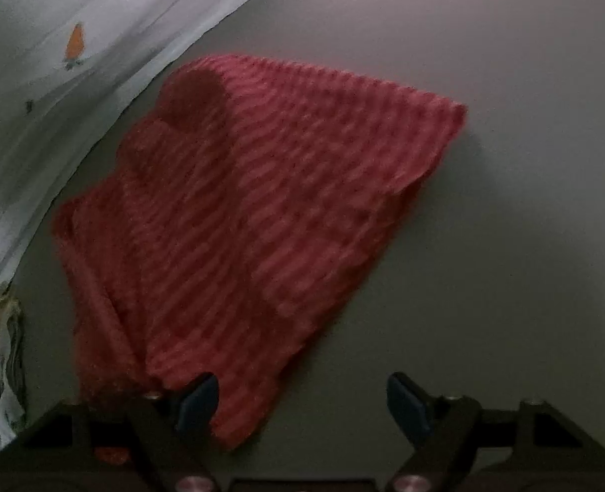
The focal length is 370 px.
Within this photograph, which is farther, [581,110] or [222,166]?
[222,166]

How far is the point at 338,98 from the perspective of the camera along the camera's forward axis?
0.799 feet

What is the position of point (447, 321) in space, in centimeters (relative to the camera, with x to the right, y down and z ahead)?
(7.3, 3.7, 17.5)

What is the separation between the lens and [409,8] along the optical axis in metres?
0.276

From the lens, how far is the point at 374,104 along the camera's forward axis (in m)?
0.225

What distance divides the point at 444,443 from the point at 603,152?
194mm

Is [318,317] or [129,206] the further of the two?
[129,206]

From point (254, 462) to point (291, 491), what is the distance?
0.579 feet

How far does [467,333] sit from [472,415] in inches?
3.96

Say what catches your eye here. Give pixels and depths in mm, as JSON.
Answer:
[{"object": "red checked cloth", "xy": [259, 220], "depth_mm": 233}]

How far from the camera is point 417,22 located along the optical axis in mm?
263

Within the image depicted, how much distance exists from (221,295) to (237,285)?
18 millimetres

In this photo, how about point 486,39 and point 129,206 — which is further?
point 129,206

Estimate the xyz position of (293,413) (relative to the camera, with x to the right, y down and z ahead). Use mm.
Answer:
(-5, 97, 199)

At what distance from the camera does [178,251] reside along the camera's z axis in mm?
274

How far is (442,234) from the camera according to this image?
0.631 ft

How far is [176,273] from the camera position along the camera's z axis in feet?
0.877

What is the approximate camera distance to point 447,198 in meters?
0.198
